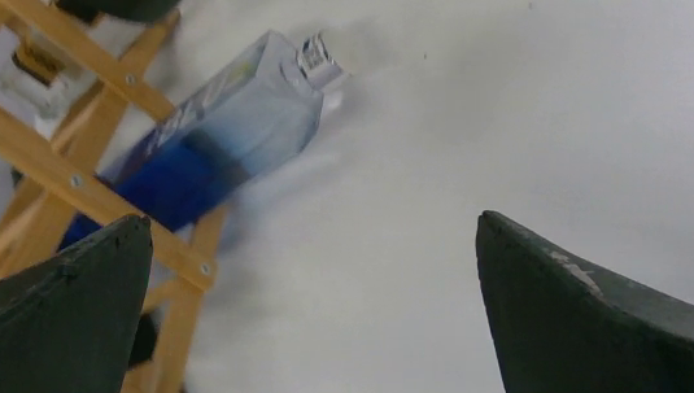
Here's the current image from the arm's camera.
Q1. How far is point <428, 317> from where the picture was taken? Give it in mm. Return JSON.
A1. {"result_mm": 398}

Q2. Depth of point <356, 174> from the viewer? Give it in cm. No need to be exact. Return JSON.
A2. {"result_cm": 41}

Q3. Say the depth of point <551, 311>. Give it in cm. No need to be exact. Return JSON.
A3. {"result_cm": 11}

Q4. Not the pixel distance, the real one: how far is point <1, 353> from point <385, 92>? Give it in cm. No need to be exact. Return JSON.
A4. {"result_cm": 34}

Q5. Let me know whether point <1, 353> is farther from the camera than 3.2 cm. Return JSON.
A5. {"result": true}

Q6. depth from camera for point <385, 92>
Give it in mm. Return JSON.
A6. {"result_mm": 390}

